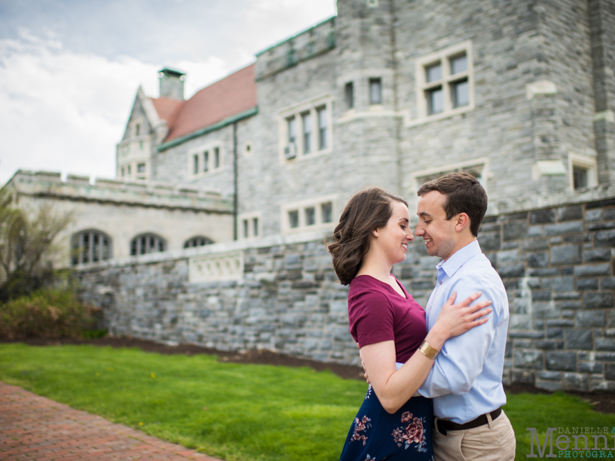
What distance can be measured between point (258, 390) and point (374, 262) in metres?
5.21

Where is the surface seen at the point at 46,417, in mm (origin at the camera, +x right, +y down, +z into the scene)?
(-2954, 2116, 5569)

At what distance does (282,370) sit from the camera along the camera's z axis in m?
8.33

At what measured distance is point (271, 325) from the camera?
10067mm

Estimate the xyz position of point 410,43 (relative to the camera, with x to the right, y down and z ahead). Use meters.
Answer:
(3.02, -5.47, 14.22)

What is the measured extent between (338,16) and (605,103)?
801 cm

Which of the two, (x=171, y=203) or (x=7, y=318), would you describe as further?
(x=171, y=203)

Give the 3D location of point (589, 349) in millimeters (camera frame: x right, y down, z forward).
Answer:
(3412, 1441, 5856)

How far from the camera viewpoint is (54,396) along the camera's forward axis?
21.4 ft

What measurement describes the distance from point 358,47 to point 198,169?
1070 cm

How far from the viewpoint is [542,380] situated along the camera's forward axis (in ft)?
20.3

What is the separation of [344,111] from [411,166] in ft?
9.12

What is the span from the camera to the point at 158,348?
39.4ft

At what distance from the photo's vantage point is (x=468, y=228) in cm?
208

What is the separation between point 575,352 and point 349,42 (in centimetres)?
1160

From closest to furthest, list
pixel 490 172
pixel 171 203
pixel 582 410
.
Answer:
pixel 582 410
pixel 490 172
pixel 171 203

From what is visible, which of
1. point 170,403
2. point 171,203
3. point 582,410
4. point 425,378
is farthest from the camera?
point 171,203

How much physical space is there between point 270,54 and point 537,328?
15.3 m

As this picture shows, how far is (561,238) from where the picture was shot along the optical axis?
6217 mm

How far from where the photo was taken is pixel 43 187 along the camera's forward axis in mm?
16494

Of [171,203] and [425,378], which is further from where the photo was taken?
[171,203]

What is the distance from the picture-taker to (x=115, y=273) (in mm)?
14981

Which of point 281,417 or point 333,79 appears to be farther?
point 333,79
